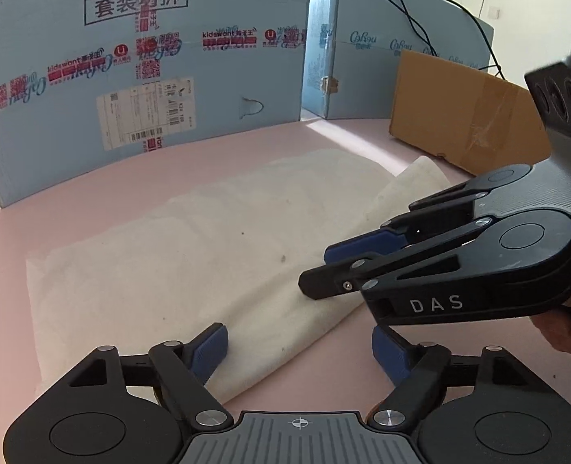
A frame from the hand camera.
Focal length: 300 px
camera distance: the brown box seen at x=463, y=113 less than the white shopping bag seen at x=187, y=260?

No

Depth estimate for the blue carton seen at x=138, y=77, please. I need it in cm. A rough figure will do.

31 cm

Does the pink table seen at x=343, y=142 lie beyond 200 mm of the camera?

Yes

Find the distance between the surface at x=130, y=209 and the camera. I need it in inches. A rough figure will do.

10 in

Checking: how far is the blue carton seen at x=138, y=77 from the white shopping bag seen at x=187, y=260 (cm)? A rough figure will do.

26 cm

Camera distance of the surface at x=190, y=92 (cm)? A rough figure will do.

35 cm

